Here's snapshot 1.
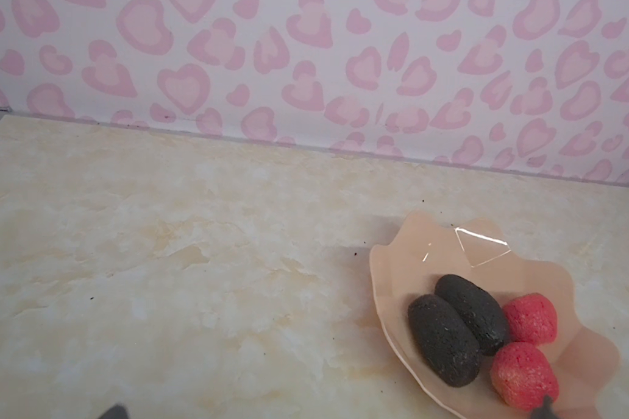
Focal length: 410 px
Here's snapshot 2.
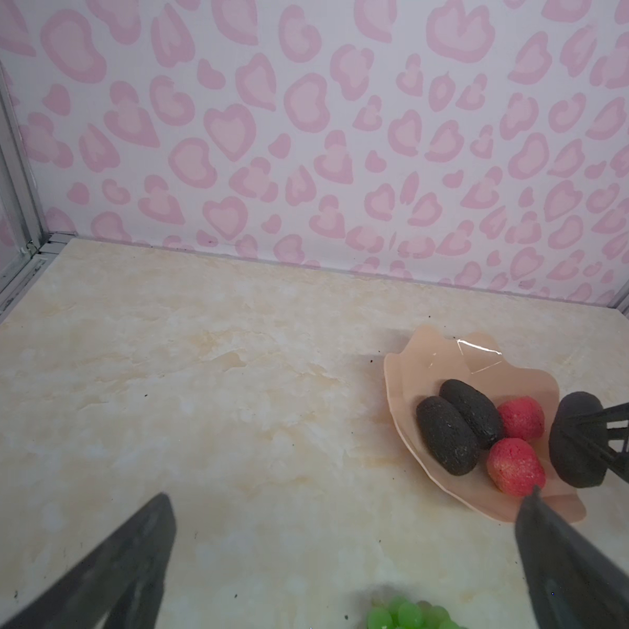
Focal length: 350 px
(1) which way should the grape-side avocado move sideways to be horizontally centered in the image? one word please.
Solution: Left.
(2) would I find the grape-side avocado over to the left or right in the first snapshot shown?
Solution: Right.
